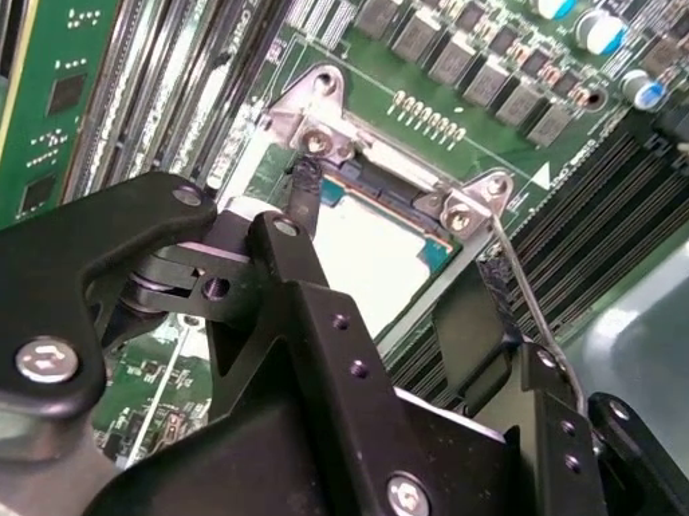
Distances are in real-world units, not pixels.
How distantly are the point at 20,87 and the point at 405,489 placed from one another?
10.3cm

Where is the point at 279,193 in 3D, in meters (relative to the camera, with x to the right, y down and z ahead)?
(-0.018, -0.018, 0.153)

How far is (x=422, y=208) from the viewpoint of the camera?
154 millimetres

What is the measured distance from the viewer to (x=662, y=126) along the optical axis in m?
0.125

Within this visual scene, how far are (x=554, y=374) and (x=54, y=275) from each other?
9.5cm

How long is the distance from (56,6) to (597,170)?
133 mm

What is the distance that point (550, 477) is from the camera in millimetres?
77

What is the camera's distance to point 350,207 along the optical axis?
14.9 centimetres

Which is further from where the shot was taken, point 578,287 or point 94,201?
point 578,287

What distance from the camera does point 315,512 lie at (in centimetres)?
6.0

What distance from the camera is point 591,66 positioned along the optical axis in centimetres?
13.2

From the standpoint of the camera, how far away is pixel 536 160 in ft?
0.482

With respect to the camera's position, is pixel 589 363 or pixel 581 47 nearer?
pixel 581 47

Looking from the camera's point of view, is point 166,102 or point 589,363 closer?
point 166,102

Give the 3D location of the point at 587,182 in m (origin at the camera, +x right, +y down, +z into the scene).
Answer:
(0.068, -0.021, 0.148)

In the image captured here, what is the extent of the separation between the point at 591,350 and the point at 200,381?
14.3 centimetres

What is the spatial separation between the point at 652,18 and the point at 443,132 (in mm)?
54

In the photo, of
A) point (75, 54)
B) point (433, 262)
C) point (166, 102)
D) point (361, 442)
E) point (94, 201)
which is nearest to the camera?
point (361, 442)

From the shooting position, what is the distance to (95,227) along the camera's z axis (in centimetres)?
8.3

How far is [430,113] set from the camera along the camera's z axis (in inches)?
5.51

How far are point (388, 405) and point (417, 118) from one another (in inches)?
3.53

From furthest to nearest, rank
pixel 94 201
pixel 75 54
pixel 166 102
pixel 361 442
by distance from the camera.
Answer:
pixel 166 102 → pixel 75 54 → pixel 94 201 → pixel 361 442

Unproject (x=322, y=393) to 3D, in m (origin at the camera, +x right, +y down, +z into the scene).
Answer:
(-0.003, 0.018, 0.070)
